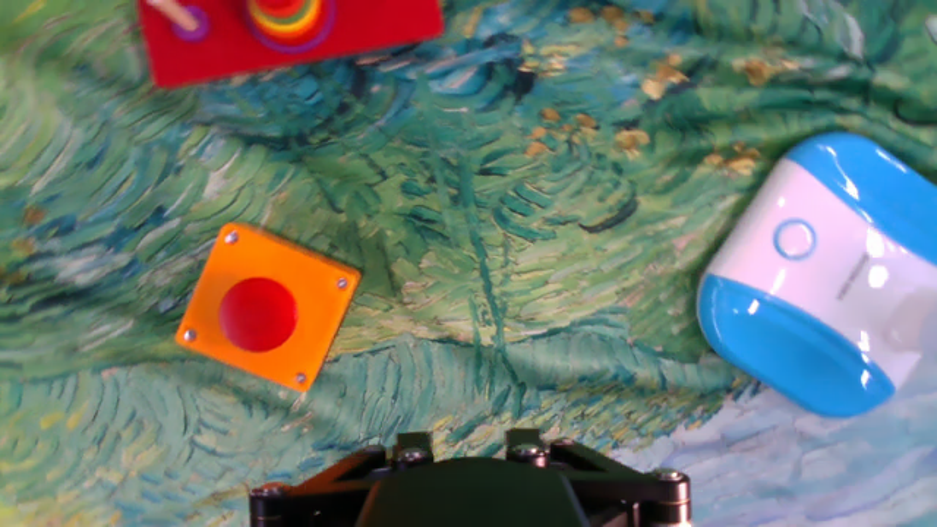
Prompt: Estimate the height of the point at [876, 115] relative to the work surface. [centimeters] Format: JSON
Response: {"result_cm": 0.0}

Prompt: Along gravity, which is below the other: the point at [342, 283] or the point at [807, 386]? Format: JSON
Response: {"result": "point at [807, 386]"}

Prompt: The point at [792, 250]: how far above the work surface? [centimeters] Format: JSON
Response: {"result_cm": 2.8}

